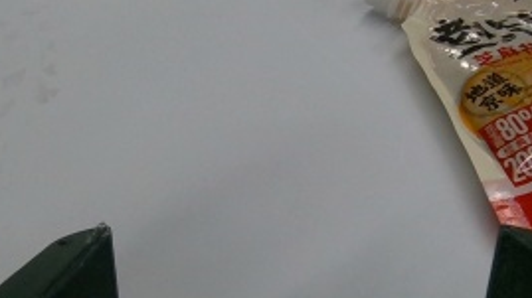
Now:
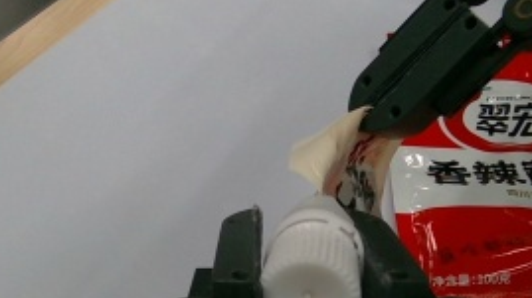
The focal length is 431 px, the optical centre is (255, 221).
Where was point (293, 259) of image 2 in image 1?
moved
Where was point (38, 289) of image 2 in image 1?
[182, 24]
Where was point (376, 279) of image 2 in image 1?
on the gripper
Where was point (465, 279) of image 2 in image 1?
out of view
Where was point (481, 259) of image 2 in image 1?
out of view
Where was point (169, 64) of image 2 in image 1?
out of view
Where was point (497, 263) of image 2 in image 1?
out of view
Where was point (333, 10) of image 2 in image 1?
out of view
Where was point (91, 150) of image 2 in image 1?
out of view
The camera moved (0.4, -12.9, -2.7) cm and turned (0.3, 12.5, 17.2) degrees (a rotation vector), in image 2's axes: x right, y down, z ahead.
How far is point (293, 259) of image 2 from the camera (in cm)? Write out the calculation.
Match in image 1: it moved, so can't triangulate
Depth by eye ≈ 8.4 cm
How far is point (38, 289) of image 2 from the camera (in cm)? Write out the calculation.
Match in image 1: (182, 24)
Lens distortion: small
Without the rotation = (182, 24) rotated by (-0.3, -12.5, -17.2) degrees = (21, 59)
Shift in y = 59 − 289 = -230 px
Pixels from centre = 59 − 221 = -162 px
Depth = (focal length × move down − pixels from centre × move ahead) ÷ shift = (431 × (-12.9) − (-162) × (-2.7)) ÷ (-230) = (-5559.9 − 437.4) ÷ (-230) = -5997.3 ÷ (-230) = 26.1 cm
